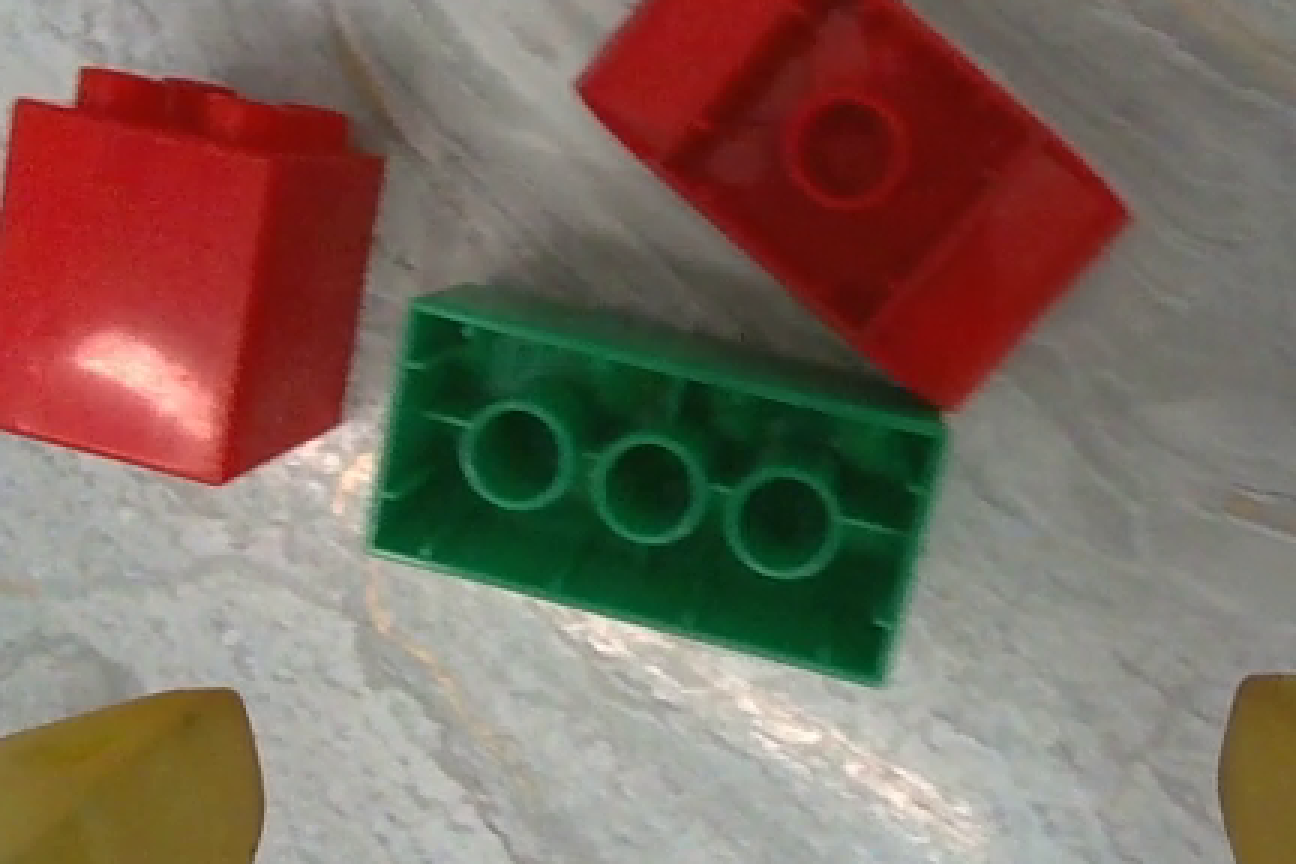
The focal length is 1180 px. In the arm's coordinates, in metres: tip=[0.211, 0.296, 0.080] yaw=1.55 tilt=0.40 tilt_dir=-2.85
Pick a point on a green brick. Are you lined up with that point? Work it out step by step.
Green brick: at (610, 463)
Where the gripper would land: (787, 578)
Error right in the image ≈ -0.020 m
Error up in the image ≈ 0.014 m
Image right, in the arm's axes = (cos(yaw), sin(yaw)) = (cos(1.55), sin(1.55)) = (0.021, 1.000)
Image up, in the arm's axes = (-sin(yaw), cos(yaw)) = (-1.000, 0.021)
Move = error right × image right + error up × image up = -0.020 × (0.021, 1.000) + 0.014 × (-1.000, 0.021) = (-0.014, -0.020) m
Target = tip + move = (0.211, 0.296) + (-0.014, -0.020) = (0.197, 0.276) m
Distance to move = √((-0.014)² + (-0.020)²) = 0.024 m
Lined up (within 0.02 m)? 0.024 ≥ 0.02, so no
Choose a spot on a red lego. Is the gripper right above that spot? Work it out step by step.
Red lego: at (769, 79)
Where the gripper would land: (787, 578)
Error right in the image ≈ -0.001 m
Error up in the image ≈ 0.057 m
Image right, in the arm's axes = (cos(yaw), sin(yaw)) = (cos(1.55), sin(1.55)) = (0.021, 1.000)
Image up, in the arm's axes = (-sin(yaw), cos(yaw)) = (-1.000, 0.021)
Move = error right × image right + error up × image up = -0.001 × (0.021, 1.000) + 0.057 × (-1.000, 0.021) = (-0.057, 0.000) m
Target = tip + move = (0.211, 0.296) + (-0.057, 0.000) = (0.154, 0.296) m
Distance to move = √((-0.057)² + 0.000²) = 0.057 m
Lined up (within 0.02 m)? 0.057 ≥ 0.02, so no
